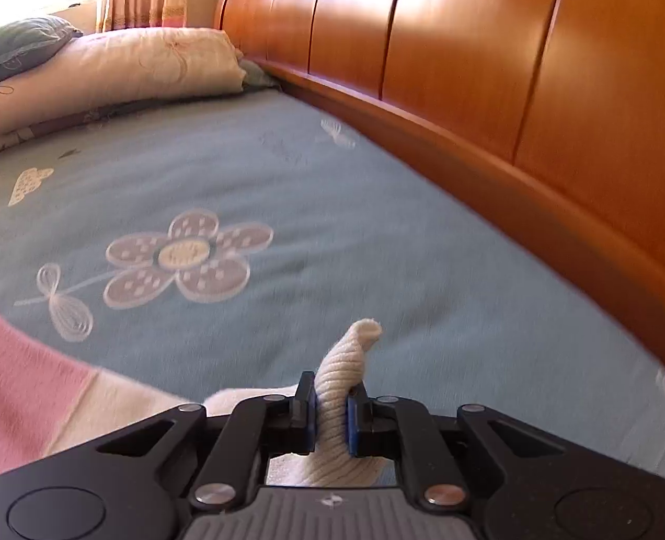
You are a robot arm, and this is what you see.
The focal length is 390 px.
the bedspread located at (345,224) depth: 36.9 cm.
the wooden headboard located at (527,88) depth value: 32.9 cm.
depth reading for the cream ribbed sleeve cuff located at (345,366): 12.9 cm.
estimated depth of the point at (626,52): 22.4 cm.
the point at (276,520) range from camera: 5.0 cm.
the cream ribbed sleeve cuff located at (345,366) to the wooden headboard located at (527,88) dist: 35.4 cm.
